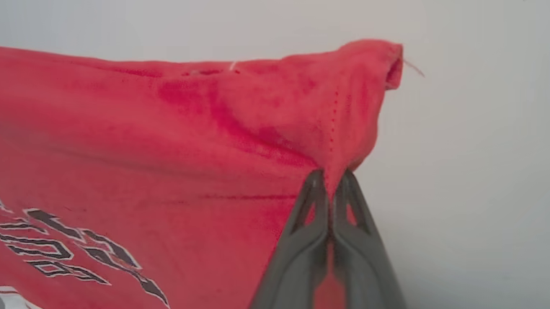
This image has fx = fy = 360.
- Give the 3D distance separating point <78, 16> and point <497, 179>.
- 56.7 centimetres
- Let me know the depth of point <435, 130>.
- 40.5 centimetres
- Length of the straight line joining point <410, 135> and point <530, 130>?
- 13.3 centimetres
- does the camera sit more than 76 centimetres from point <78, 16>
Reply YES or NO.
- NO
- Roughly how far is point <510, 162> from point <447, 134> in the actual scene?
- 8.5 centimetres
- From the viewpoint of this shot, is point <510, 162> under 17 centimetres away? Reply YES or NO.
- NO
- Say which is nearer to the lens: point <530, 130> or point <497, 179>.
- Point <530, 130>
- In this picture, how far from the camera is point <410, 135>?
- 41.9 centimetres
